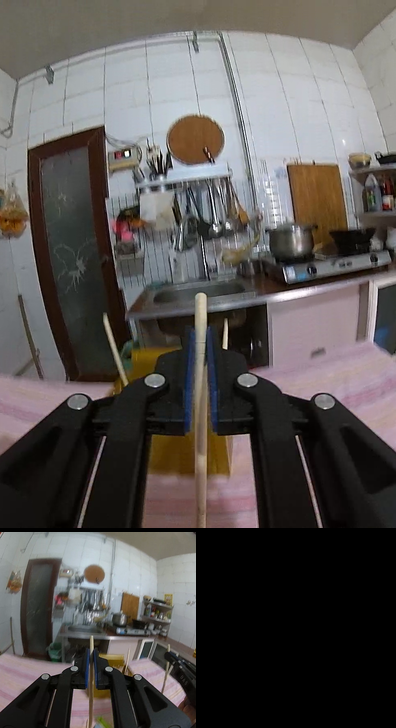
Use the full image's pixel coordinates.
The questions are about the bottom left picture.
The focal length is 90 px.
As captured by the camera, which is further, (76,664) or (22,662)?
(22,662)

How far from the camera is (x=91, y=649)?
0.123 m

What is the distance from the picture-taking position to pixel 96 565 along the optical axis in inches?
53.47

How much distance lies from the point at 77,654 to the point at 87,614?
2.210ft

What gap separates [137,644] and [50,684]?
1537 mm

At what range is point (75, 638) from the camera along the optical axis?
1.114 metres

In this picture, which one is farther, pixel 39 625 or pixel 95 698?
pixel 39 625

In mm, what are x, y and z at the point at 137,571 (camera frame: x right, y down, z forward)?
(909, -1290, 1630)

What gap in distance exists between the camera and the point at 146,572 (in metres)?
1.710

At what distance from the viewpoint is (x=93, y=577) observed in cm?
141.3

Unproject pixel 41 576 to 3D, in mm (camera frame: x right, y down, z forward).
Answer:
(-936, -905, 1171)

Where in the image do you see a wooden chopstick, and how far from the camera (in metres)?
(91, 682), 0.102 metres

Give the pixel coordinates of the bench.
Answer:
[16, 677]

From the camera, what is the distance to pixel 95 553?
130.1 centimetres

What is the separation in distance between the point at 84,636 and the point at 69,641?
238 millimetres

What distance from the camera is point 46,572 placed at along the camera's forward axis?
118.0 centimetres

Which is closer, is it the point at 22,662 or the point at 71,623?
the point at 22,662

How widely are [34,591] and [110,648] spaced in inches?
60.71

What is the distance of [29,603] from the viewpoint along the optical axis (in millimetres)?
1235
